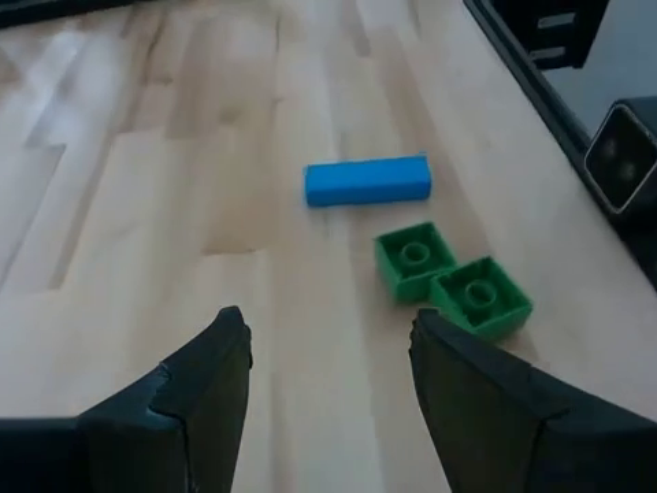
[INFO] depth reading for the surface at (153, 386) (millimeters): 65
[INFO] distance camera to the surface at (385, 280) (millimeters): 236
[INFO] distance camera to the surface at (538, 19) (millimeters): 591
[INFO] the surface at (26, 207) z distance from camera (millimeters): 309
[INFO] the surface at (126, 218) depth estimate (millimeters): 292
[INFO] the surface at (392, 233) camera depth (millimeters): 231
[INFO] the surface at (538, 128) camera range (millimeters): 307
